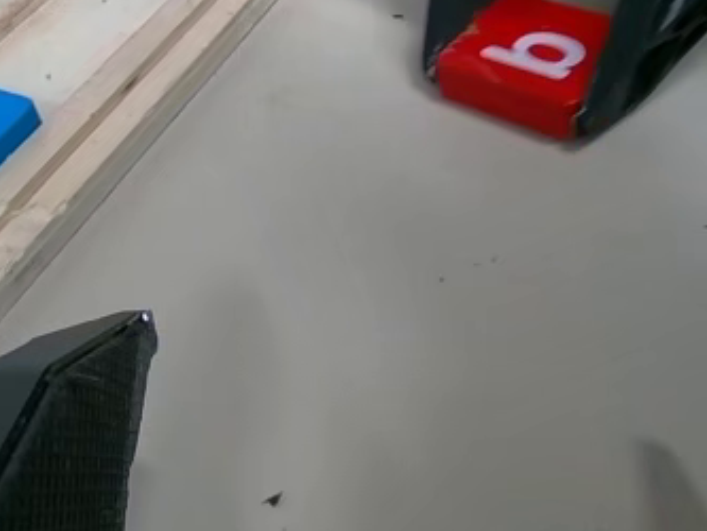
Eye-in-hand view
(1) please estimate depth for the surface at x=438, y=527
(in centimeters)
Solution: Roughly 11.0 centimeters from the viewpoint.
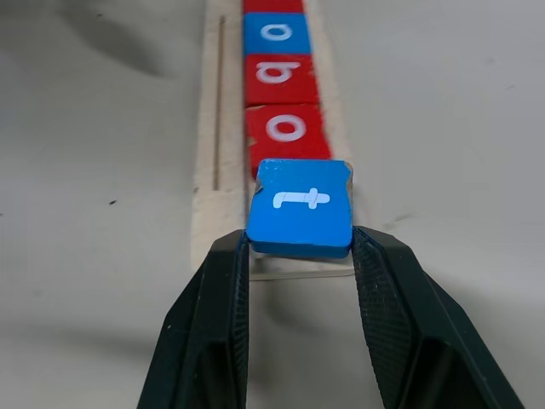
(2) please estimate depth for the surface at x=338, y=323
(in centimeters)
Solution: Roughly 9.9 centimeters from the viewpoint.
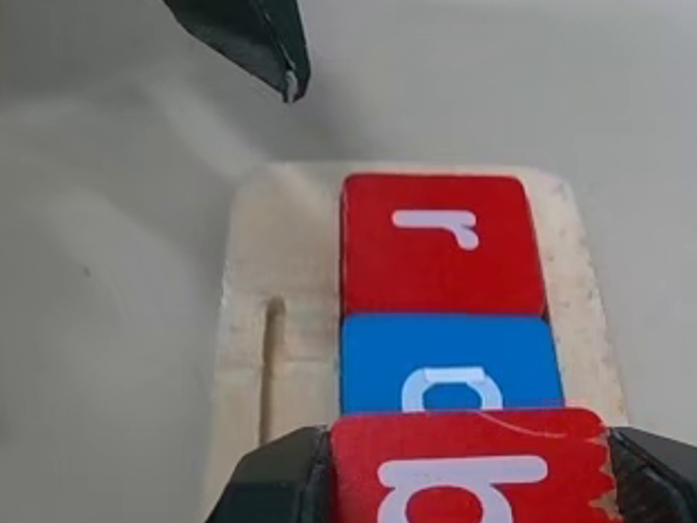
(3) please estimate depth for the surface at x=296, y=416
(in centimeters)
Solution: Roughly 12.5 centimeters from the viewpoint.
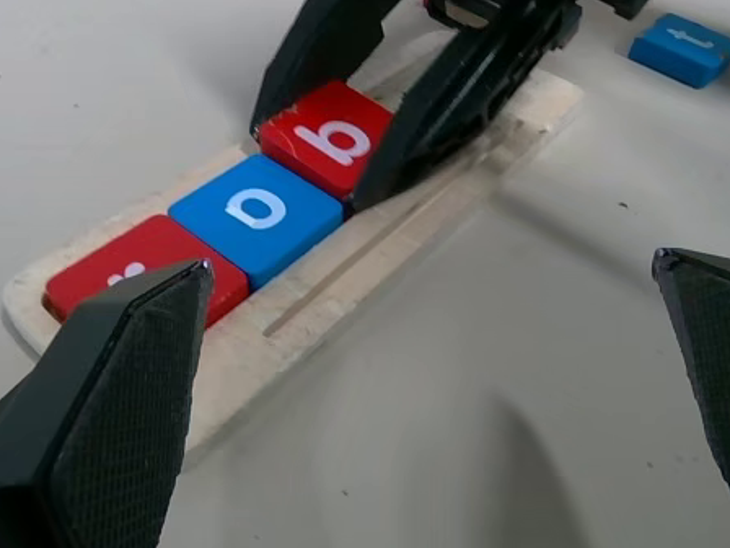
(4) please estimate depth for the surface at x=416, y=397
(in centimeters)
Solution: Roughly 13.1 centimeters from the viewpoint.
